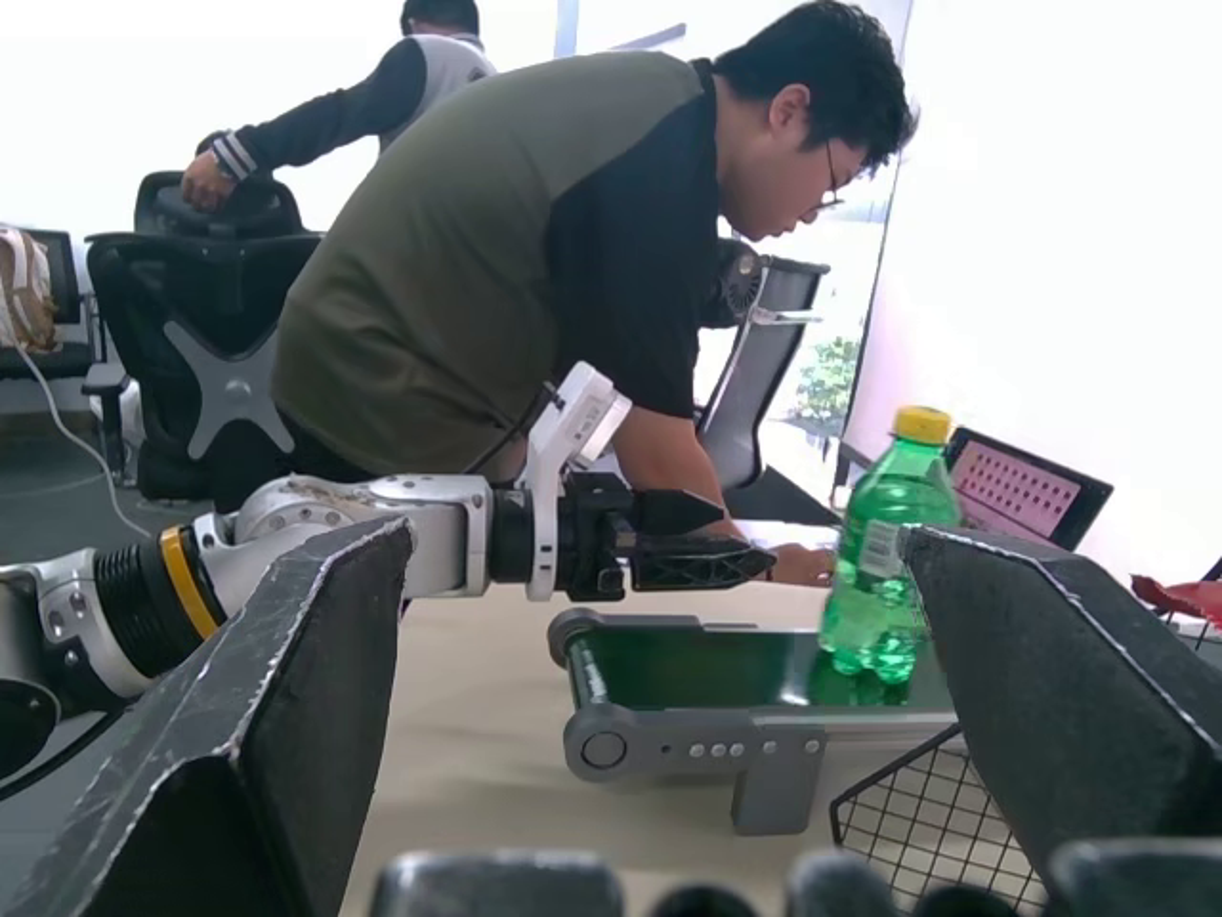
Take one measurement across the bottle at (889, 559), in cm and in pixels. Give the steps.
Physical size ~ 16.3 cm
Opposite edges: (857, 673), (933, 411)
Size in pixels = sqrt((933 - 857)**2 + (673 - 411)**2) = 273 px
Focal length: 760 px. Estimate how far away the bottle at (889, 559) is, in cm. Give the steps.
Depth = focal length * physical size / size in pixels = 760 * 16.3 / 273 = 45.4 cm
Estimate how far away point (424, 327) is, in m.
0.834
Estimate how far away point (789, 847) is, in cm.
39.9
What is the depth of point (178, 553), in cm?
30.9
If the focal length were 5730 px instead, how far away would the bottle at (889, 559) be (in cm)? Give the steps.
Depth = focal length * physical size / size in pixels = 5730 * 16.3 / 273 = 342.1 cm
